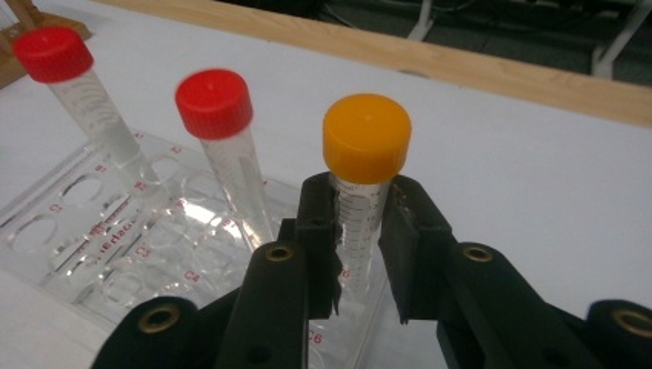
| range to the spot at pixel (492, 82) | 336 mm |
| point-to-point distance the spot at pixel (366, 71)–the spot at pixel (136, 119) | 209 mm |
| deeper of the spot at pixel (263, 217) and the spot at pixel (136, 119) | The spot at pixel (136, 119) |
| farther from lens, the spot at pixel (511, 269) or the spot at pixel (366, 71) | The spot at pixel (366, 71) |
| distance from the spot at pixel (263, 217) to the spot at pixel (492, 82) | 302 mm |
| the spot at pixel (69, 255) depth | 128 mm |
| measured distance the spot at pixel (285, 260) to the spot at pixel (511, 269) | 44 mm |
